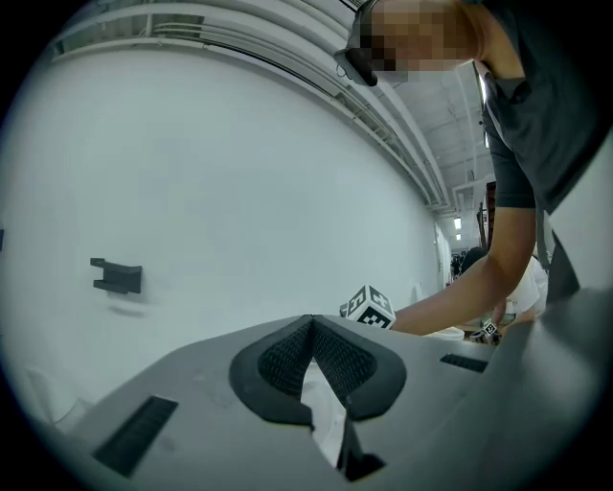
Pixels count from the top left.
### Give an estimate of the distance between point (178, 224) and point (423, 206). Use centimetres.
330.3 cm.

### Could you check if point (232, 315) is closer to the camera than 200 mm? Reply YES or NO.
NO.

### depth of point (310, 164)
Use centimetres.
78.0 cm.

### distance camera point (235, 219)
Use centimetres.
52.6 cm.

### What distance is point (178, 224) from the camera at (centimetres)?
40.3 cm.

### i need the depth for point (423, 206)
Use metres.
2.268 m.

